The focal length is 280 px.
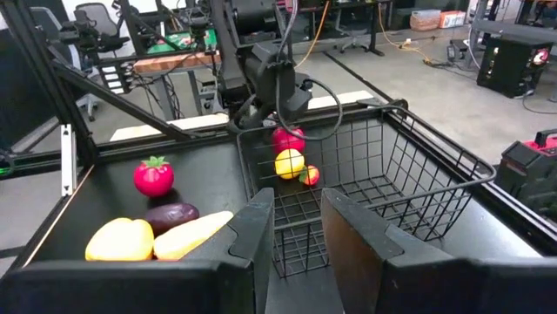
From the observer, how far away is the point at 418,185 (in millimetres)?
491

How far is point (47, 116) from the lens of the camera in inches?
116.91

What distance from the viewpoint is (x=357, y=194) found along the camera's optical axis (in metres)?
0.490

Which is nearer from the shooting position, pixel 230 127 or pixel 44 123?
pixel 230 127

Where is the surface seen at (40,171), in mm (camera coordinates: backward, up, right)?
(-648, -39, -546)

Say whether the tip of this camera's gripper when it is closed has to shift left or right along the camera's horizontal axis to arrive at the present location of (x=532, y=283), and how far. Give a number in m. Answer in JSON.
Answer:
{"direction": "right", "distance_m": 0.021}

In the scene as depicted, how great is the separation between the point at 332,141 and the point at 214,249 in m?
0.603

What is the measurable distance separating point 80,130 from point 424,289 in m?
0.732

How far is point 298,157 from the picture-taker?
0.527 m

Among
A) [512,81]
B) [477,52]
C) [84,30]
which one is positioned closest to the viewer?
[84,30]

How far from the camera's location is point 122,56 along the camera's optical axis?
1.590 m

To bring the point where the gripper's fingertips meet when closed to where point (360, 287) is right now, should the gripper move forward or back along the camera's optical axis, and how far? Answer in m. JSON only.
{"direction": "back", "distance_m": 0.038}

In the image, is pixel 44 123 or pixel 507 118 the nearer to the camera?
pixel 507 118

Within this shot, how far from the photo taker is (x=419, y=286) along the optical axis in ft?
0.156

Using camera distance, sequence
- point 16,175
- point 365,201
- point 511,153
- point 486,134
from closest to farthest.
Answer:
point 365,201, point 16,175, point 511,153, point 486,134

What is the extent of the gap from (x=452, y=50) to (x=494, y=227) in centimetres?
391.9

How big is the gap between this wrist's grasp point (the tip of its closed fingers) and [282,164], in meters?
0.406

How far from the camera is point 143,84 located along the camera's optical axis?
66.53 inches

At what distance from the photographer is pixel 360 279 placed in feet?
0.232

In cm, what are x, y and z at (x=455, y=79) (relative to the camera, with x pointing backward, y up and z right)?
(-308.5, 81.9, 195.7)

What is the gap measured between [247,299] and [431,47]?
4.869m

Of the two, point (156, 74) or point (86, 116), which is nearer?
point (156, 74)

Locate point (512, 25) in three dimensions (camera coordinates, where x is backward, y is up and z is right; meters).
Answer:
(-2.651, 1.212, 2.218)

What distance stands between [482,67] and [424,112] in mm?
971

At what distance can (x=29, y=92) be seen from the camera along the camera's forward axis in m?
2.768

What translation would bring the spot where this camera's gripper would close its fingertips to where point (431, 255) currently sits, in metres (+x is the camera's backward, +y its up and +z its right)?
(0.049, -0.003, 0.022)

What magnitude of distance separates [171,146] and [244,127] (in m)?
0.267
